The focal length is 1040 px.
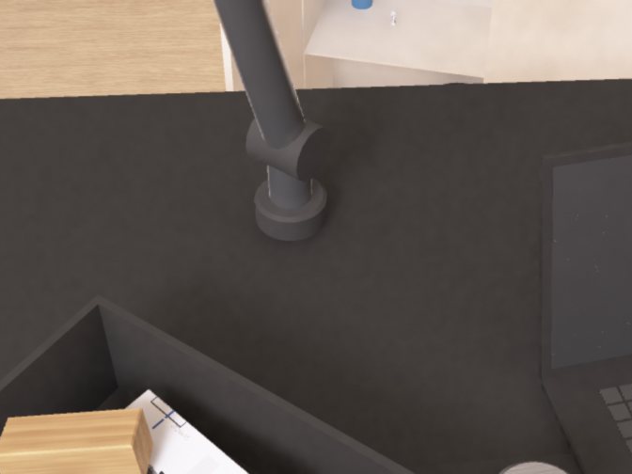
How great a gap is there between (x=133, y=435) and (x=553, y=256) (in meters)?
0.39

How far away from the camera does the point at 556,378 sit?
96.2 centimetres

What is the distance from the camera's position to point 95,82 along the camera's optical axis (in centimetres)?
267.3

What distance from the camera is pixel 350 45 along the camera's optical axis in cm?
223.6

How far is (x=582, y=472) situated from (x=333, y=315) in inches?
11.24

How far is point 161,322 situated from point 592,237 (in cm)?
42.4

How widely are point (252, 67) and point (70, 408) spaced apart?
0.34 meters

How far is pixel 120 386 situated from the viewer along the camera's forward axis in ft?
3.17

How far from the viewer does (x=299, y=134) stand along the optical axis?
1.03 metres

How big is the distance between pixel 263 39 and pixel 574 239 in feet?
1.06

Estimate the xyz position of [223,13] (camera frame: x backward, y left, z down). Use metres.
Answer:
(-0.881, 0.078, -0.189)

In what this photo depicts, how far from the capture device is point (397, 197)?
1.16m

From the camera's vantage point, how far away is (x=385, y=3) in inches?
92.71

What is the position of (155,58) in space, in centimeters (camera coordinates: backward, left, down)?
(-274.5, 42.3, -47.0)

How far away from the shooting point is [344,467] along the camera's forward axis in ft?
2.65

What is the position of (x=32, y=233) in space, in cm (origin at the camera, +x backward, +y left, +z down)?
(-112.8, 30.7, -0.4)

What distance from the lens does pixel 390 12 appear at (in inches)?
91.09
